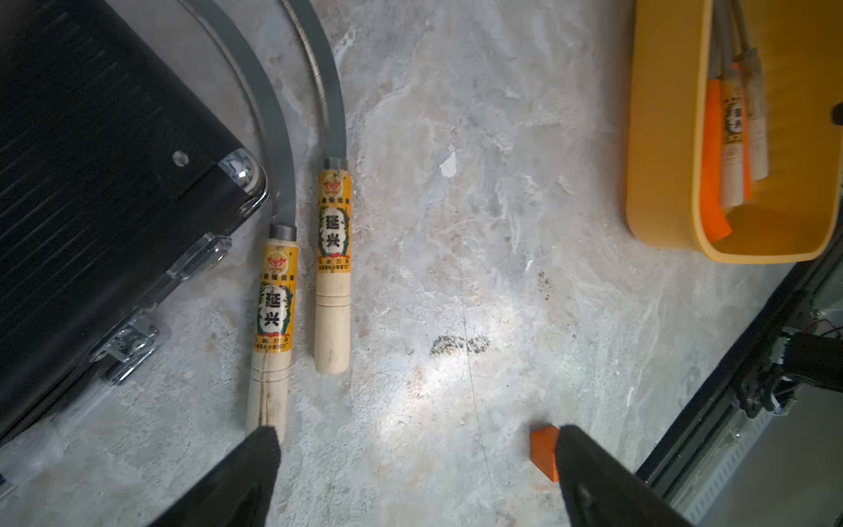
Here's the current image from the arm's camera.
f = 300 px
(1) If the camera wanted to lean toward the black latched case at column 118, row 187, which way would it lean, left or right?
Solution: left
(2) Would a gripper starting at the right edge of the image have less or more risk of hitting the black latched case at column 118, row 187 than one at the left edge?
Solution: less
